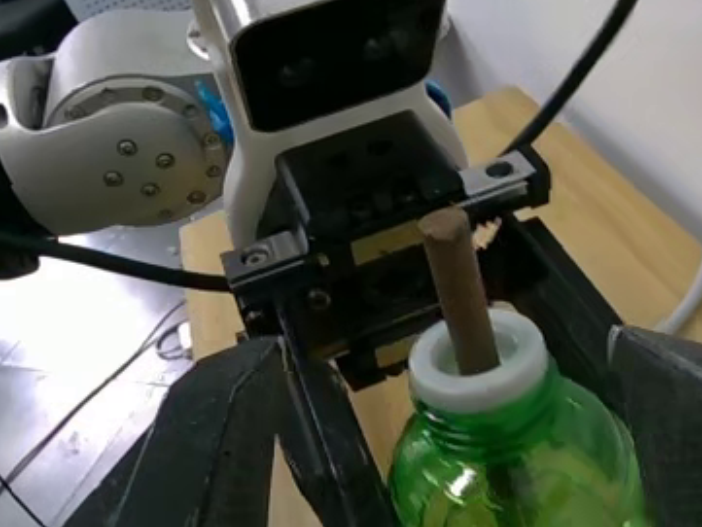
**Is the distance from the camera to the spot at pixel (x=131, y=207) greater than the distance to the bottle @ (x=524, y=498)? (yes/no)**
Yes.

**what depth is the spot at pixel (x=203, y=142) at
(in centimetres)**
23 centimetres.

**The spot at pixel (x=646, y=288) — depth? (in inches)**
15 inches.

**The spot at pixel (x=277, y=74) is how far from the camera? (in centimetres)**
14 centimetres.

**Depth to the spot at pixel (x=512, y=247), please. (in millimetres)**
176 millimetres.

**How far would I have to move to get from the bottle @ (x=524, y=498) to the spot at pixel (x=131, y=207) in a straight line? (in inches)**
7 inches.

